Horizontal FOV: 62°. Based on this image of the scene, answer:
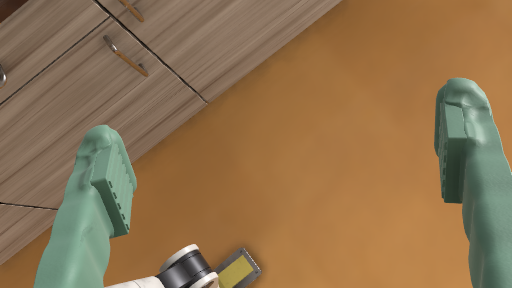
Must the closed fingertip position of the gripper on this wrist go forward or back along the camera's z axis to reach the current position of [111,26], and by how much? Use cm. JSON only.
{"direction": "forward", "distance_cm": 71.6}

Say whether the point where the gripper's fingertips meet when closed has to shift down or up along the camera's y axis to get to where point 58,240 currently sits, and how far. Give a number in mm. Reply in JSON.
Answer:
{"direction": "down", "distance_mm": 31}

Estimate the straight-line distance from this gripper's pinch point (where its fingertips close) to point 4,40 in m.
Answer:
0.774

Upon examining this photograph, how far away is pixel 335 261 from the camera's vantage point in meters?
1.315

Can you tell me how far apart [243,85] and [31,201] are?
0.773 metres

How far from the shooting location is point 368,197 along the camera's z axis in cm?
133.4

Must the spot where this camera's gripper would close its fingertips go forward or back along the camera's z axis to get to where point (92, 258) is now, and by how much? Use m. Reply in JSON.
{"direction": "back", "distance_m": 0.051}

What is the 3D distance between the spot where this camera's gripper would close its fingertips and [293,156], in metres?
1.250

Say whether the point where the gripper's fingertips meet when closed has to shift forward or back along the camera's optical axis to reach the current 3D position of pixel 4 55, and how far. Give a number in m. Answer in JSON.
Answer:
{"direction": "forward", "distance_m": 0.618}

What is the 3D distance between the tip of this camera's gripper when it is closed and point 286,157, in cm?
125.3

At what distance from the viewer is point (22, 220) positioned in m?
1.316

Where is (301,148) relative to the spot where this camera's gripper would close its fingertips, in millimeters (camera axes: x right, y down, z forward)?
(144, 18, 1243)

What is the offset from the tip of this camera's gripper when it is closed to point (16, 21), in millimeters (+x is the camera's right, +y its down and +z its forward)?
(-432, -214, 576)

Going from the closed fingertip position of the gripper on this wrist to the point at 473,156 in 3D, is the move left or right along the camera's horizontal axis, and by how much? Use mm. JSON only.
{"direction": "right", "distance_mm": 55}

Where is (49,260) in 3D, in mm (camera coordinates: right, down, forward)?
(-55, 31, 113)

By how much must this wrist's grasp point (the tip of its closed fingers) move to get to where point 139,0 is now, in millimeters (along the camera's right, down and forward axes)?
(-249, -294, 704)

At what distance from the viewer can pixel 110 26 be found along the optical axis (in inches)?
35.08

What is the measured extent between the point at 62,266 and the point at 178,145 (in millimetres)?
1438

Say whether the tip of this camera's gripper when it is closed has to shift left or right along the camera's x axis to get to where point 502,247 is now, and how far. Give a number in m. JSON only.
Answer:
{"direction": "right", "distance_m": 0.046}

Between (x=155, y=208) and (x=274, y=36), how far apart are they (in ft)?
2.355
